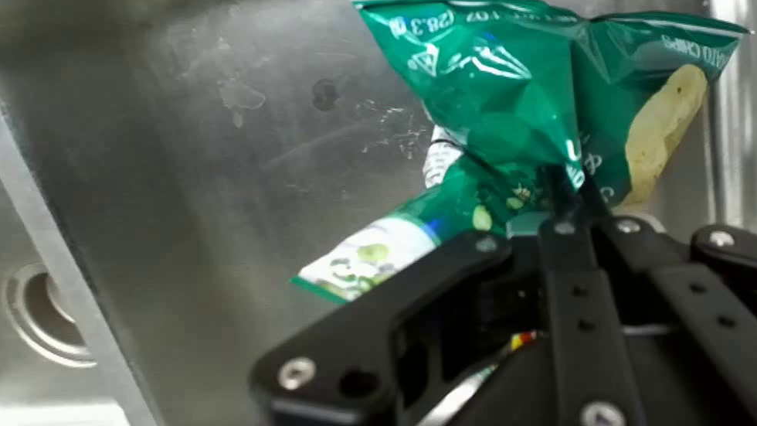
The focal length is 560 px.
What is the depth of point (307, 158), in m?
0.43
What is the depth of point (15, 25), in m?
0.30
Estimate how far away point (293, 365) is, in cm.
8.6
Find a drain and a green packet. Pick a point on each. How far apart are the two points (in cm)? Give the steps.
Drain: at (39, 315), depth ~ 54.6 cm
Green packet: at (551, 86), depth ~ 14.7 cm
Difference in the image plane ~ 46.8 cm
Depth difference = 54.6 - 14.7 = 39.9 cm
Total distance = sqrt(difference in the image plane**2 + depth difference**2) = sqrt(46.8**2 + 39.9**2) = 61.5 cm
